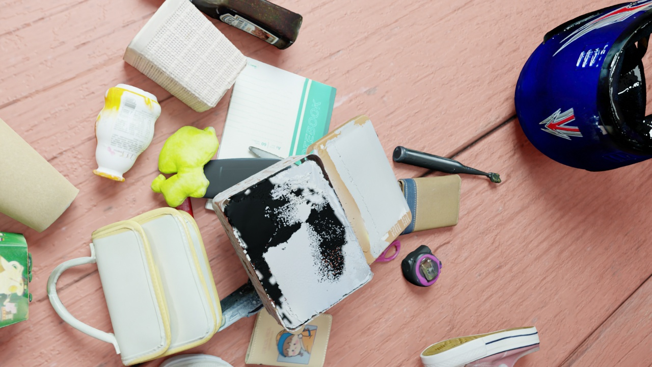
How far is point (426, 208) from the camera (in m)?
0.722
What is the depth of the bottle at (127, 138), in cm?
54.3
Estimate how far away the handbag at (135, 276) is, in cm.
53.6
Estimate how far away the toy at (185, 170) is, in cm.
57.4
